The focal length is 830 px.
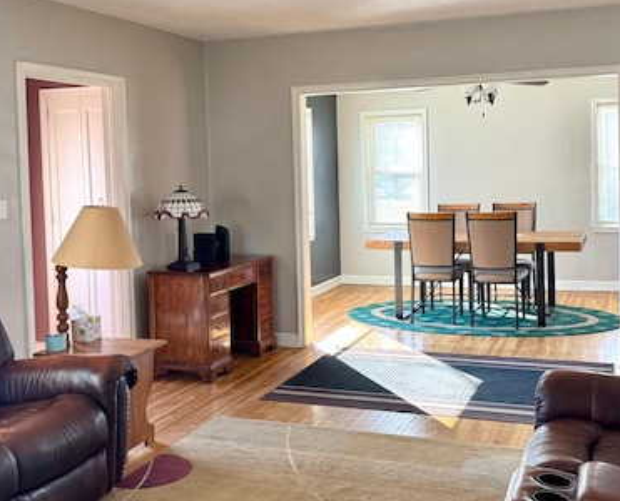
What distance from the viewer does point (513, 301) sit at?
9.22 meters

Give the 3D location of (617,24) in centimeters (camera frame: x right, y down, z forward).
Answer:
(216, -158, 595)

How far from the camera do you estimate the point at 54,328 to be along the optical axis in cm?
673

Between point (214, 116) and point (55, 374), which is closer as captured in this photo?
point (55, 374)

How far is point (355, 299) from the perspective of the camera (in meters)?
9.72

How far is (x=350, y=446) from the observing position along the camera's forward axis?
438 cm

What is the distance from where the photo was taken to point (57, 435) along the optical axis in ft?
10.5

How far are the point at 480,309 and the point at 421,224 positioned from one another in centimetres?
129

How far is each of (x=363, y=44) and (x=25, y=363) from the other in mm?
3924

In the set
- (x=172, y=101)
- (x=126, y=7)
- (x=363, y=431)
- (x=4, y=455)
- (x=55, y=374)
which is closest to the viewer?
(x=4, y=455)

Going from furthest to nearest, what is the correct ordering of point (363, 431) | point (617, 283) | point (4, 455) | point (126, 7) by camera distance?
point (617, 283) > point (126, 7) > point (363, 431) > point (4, 455)

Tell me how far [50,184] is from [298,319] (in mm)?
2252

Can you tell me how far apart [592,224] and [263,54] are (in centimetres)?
486

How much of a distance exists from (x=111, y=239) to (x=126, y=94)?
2096 millimetres

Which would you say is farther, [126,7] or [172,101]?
[172,101]

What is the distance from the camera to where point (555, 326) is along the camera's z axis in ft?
25.3

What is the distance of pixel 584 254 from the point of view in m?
9.89

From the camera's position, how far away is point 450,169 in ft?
34.1

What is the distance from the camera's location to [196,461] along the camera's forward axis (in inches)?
165

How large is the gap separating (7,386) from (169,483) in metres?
0.86

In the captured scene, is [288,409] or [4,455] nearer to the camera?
[4,455]

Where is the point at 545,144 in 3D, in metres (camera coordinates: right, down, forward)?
(2.80, -1.25, 9.95)

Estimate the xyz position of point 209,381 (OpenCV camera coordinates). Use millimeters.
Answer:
(-718, 941, 5935)
